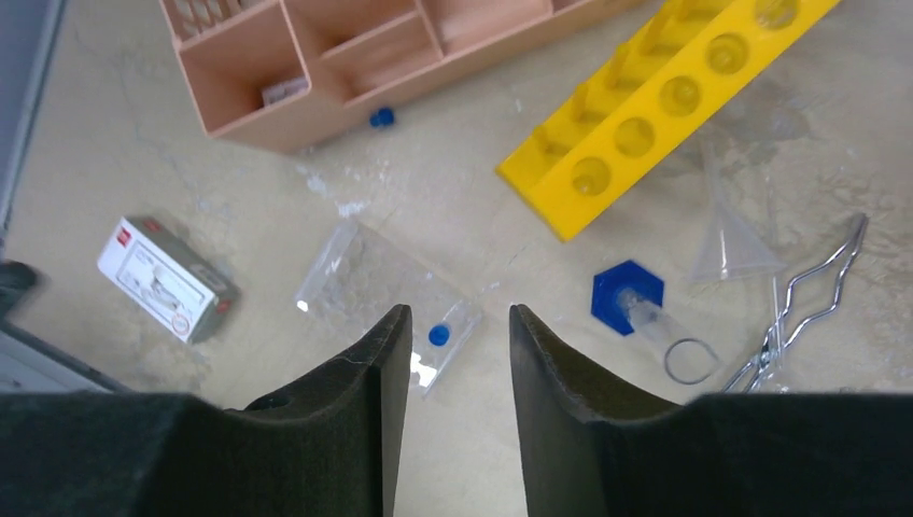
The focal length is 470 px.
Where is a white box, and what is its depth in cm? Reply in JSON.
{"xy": [150, 264], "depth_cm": 39.0}
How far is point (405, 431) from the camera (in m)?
0.40
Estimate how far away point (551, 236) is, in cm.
36.3
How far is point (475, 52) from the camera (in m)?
0.32
